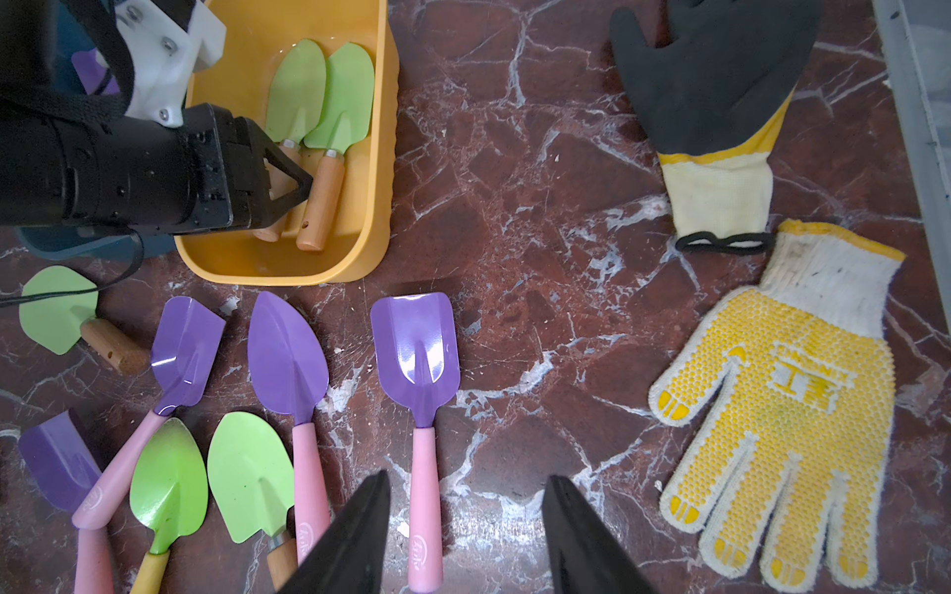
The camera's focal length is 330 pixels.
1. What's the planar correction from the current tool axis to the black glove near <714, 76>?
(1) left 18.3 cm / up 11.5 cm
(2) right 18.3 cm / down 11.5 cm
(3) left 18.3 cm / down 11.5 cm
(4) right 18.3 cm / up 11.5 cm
4
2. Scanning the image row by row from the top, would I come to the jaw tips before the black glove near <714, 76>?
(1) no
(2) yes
1
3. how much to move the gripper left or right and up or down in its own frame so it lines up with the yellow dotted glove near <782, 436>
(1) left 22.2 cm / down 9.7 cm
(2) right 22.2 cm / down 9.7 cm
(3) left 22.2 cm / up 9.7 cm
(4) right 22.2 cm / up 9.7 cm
2
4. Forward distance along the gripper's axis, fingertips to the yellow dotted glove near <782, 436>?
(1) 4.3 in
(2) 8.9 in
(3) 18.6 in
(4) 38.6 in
1
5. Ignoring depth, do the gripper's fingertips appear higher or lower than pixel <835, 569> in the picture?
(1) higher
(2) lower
1
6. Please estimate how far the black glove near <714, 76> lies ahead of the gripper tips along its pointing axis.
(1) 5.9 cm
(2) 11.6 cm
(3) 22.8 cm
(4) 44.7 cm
3
